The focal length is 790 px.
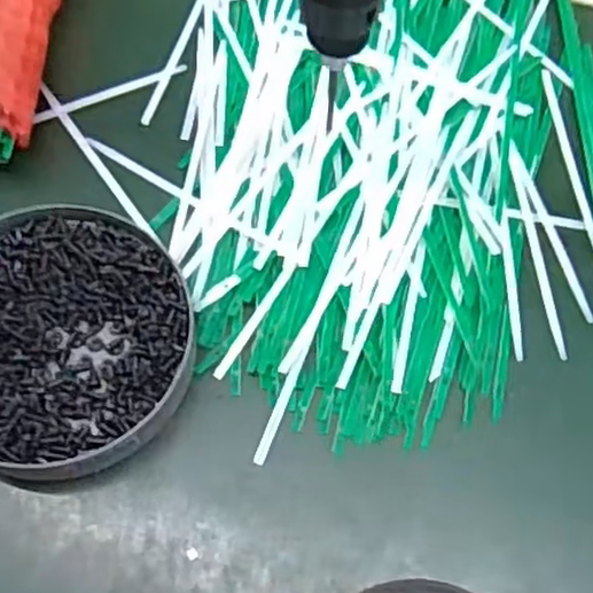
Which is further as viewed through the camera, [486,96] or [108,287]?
[486,96]

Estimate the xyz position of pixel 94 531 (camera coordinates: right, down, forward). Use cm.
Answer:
(-7.9, 9.2, 30.3)

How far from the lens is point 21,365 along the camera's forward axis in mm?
314

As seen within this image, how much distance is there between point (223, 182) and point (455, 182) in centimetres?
10.6

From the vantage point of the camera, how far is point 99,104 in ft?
1.297

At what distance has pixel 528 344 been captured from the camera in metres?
0.338

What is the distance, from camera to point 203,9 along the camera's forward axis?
41.9cm

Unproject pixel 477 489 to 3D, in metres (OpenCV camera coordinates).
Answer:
(0.073, 0.077, 0.312)

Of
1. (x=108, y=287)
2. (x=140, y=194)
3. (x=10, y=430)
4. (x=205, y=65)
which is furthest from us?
(x=205, y=65)

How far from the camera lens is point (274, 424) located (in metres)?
0.320

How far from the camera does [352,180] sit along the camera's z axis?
36.5cm

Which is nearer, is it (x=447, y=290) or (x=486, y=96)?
(x=447, y=290)

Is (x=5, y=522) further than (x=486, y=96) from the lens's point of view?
No

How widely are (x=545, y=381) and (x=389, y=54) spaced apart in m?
0.177

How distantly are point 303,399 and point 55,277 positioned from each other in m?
0.114

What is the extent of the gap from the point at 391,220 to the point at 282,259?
52mm

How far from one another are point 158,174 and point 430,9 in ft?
0.544

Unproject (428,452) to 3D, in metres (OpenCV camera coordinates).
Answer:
(0.054, 0.063, 0.317)

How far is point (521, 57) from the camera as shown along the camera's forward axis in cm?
40.1

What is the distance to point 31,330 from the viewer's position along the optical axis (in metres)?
0.320

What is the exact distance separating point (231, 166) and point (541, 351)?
16.2cm

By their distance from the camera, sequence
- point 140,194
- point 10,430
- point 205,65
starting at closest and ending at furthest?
point 10,430
point 140,194
point 205,65

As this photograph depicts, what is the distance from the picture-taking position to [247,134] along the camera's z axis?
0.380 meters
